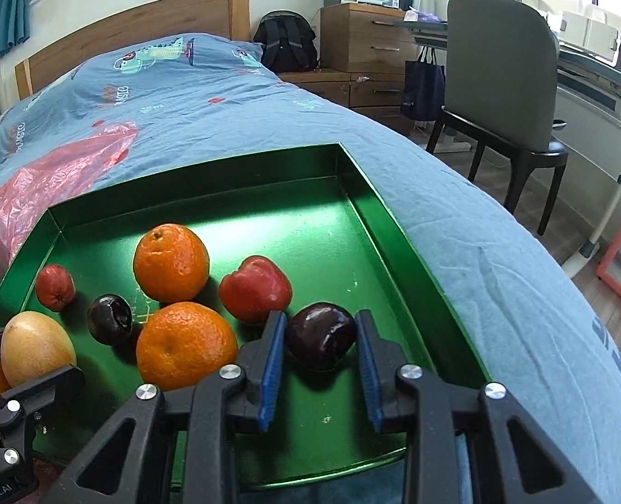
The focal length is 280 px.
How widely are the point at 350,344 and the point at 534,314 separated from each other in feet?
0.364

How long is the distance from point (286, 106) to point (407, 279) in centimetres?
42.2

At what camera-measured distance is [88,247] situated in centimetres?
18.9

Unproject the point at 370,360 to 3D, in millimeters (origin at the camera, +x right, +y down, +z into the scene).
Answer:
(20, 36, 87)

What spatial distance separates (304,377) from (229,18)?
1764 millimetres

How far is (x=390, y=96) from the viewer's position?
1451mm

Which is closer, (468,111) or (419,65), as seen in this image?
(468,111)

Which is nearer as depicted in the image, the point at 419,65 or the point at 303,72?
the point at 419,65

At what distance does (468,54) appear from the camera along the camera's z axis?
609 millimetres

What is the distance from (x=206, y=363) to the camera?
92mm

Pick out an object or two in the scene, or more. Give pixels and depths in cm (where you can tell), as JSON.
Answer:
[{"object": "dark plum", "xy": [110, 319], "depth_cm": 11.6}, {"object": "green tray", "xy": [401, 239], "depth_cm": 14.3}, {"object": "chair", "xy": [498, 88], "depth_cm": 58.4}, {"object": "big yellow pear", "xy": [36, 348]}]

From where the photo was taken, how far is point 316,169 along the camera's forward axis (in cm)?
23.5

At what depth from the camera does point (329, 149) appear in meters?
0.225

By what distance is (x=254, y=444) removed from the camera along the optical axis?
3.80 inches

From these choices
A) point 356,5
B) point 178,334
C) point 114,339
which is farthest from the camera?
point 356,5

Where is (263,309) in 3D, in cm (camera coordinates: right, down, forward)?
(-2.1, 2.6, 12.3)

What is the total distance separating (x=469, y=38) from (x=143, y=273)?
3.171 ft

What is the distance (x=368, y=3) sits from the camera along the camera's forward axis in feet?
3.633
